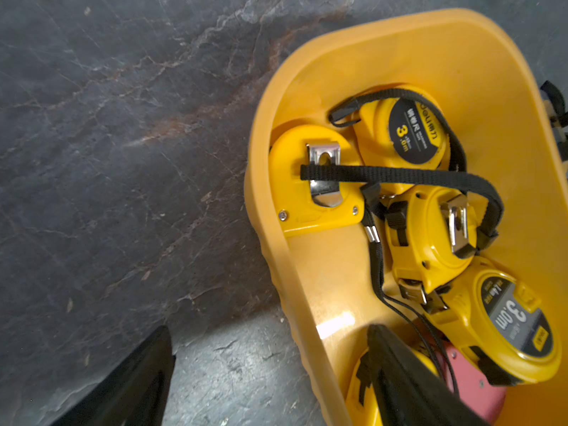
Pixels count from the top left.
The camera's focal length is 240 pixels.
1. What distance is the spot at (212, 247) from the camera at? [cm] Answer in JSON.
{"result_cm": 12.8}
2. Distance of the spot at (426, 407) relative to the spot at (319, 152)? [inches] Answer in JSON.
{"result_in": 3.9}
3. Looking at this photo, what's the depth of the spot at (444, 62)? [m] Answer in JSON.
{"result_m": 0.136}
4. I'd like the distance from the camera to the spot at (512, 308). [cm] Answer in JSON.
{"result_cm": 14.8}
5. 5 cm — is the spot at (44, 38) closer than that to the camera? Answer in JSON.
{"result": false}
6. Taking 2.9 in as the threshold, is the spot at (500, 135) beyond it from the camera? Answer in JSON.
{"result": true}
